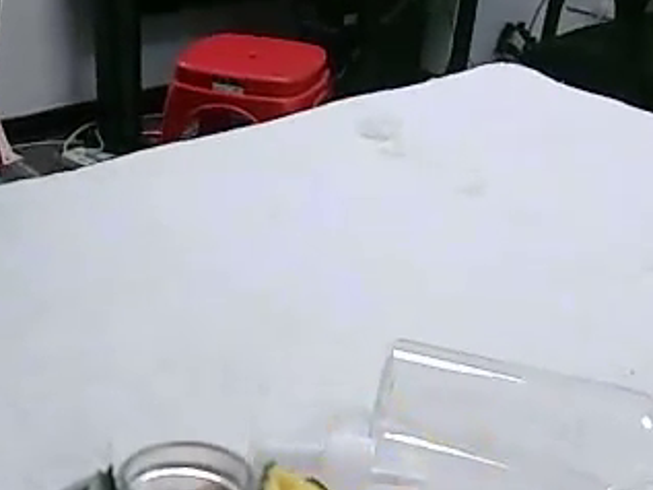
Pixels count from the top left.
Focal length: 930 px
Which is the far one, point (x=13, y=31) or point (x=225, y=66)? Answer in a sentence.
Point (x=13, y=31) is farther.
What is the distance between the camera and point (x=116, y=402), in meters? Tell me briefly.
0.34 meters.
between point (x=429, y=328) and point (x=54, y=147) which is further from camera
Tell me briefly.
Farther: point (x=54, y=147)
In this image, is point (x=33, y=64) over 1 meter away from the camera?
Yes
Compute the depth of point (x=29, y=3) in camera coordinates. Measure in meters. Tell me briefly.
Around 2.01 meters.
I need the actual distance from point (x=116, y=402) to point (x=13, y=31), not the on-screen one. Measure in meters. Tell me briefly.
Looks like 1.86 meters.
